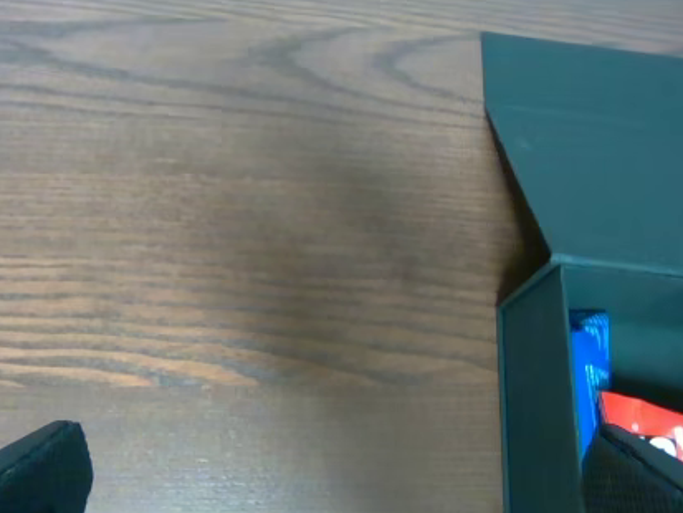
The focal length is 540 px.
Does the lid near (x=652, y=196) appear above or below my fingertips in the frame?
above

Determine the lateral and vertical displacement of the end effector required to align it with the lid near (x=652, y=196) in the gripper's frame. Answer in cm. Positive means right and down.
(19.7, 3.6)

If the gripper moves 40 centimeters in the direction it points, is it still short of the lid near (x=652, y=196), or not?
no

